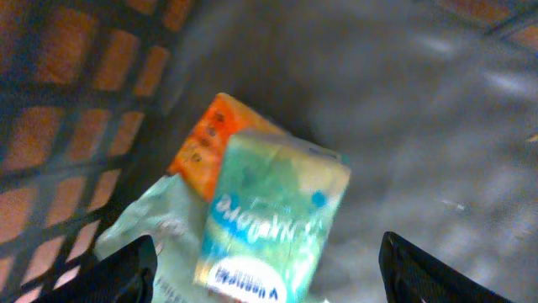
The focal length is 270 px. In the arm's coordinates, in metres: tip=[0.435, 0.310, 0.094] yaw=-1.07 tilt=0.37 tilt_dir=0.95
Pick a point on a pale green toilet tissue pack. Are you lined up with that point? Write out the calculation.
Pale green toilet tissue pack: pixel (166, 215)
Going straight down, the gripper lands at: (272, 234)
Offset right in the image: about -0.057 m
Offset up in the image: about -0.004 m
Image right, in the arm's axes = (cos(yaw), sin(yaw)) = (cos(-1.07), sin(-1.07)) = (0.480, -0.877)
Image up, in the arm's axes = (-sin(yaw), cos(yaw)) = (0.877, 0.480)
Move = offset right * image right + offset up * image up = -0.057 * (0.480, -0.877) + (-0.004) * (0.877, 0.480) = (-0.031, 0.048) m
Target = tip + move = (0.435, 0.310) + (-0.031, 0.048) = (0.404, 0.358) m
Length of the move = sqrt((-0.031)^2 + 0.048^2) = 0.057 m
Lined up (within 0.02 m)? 0.057 >= 0.02, so no
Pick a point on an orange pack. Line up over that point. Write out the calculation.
Orange pack: pixel (229, 117)
Going straight down, the gripper lands at: (272, 234)
Offset right in the image: about -0.027 m
Offset up in the image: about 0.045 m
Image right, in the arm's axes = (cos(yaw), sin(yaw)) = (cos(-1.07), sin(-1.07)) = (0.480, -0.877)
Image up, in the arm's axes = (-sin(yaw), cos(yaw)) = (0.877, 0.480)
Move = offset right * image right + offset up * image up = -0.027 * (0.480, -0.877) + 0.045 * (0.877, 0.480) = (0.027, 0.045) m
Target = tip + move = (0.435, 0.310) + (0.027, 0.045) = (0.462, 0.355) m
Length of the move = sqrt(0.027^2 + 0.045^2) = 0.052 m
Already lined up (within 0.02 m)? 0.052 >= 0.02, so no
